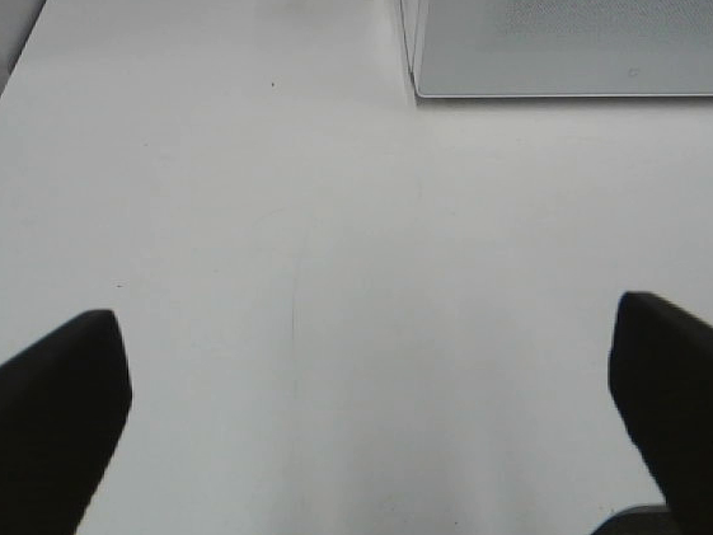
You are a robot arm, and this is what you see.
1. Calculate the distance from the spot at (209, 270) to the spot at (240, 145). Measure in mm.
123 mm.
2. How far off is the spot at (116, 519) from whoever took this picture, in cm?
33.8 cm.
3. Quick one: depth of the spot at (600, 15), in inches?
18.1 in.
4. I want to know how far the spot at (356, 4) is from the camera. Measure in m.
0.621 m.
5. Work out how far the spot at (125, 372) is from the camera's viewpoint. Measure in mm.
122 mm.
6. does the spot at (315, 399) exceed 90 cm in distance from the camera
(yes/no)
No.
